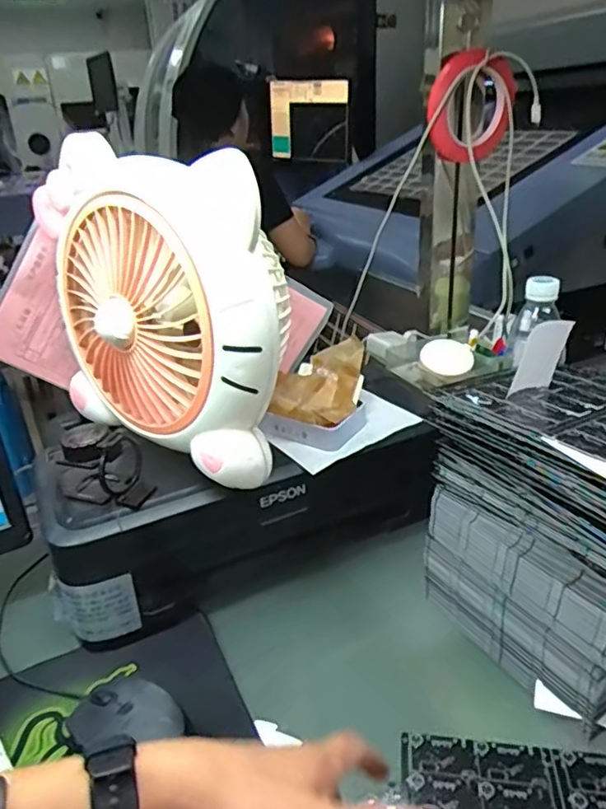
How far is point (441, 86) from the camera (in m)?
0.67
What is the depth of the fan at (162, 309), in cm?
50.6
